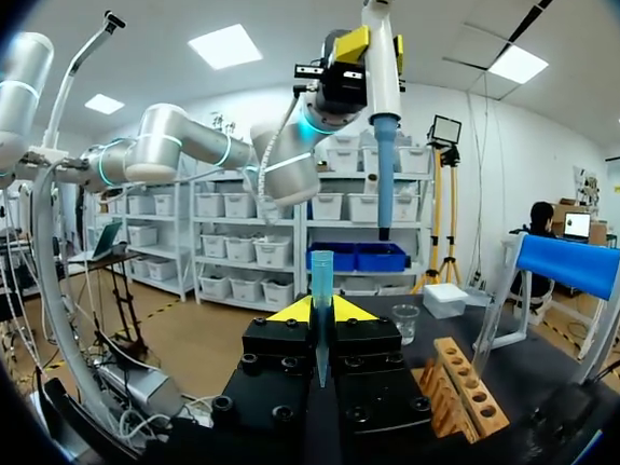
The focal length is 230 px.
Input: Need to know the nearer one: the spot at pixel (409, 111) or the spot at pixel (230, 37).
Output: The nearer one is the spot at pixel (230, 37).
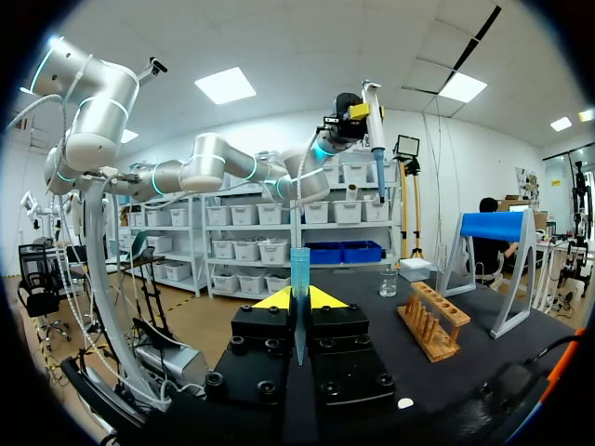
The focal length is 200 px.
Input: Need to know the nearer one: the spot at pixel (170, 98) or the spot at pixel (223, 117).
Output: The nearer one is the spot at pixel (170, 98).
